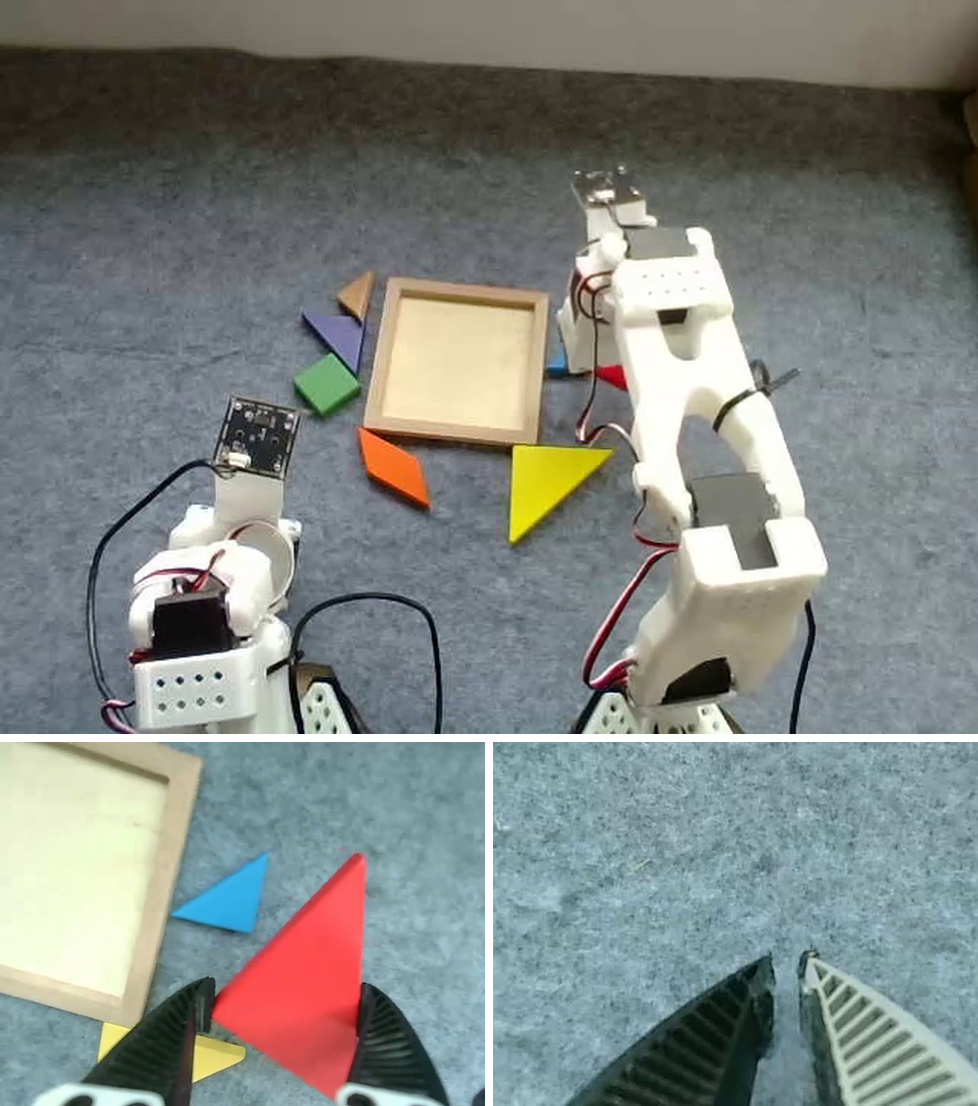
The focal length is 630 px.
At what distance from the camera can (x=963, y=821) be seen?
122 mm

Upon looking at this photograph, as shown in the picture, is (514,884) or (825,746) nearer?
(825,746)

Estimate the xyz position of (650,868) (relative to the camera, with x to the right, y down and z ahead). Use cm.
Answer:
(-1.9, -1.2, 14.1)

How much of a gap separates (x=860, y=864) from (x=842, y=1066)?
48mm

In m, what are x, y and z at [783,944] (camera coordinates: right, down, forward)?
(0.010, 0.004, 0.132)

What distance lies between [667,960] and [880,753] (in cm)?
6.3

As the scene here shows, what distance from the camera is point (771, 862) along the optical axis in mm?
133

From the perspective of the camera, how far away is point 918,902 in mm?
124

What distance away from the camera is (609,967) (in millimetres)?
144

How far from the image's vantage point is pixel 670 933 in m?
0.140

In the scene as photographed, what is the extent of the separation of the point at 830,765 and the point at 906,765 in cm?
1.6

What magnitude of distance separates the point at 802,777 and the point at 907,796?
23 mm

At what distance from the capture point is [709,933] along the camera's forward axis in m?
0.137

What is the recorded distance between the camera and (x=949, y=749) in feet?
0.401

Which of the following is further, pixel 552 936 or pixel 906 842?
pixel 552 936

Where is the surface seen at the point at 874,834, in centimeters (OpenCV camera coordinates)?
(2.9, -1.8, 12.7)

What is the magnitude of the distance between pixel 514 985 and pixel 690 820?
0.056 meters

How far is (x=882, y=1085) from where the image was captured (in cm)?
9.0

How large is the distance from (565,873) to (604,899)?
0.011 meters

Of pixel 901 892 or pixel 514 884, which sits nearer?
pixel 901 892

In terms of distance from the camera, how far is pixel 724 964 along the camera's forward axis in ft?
0.447
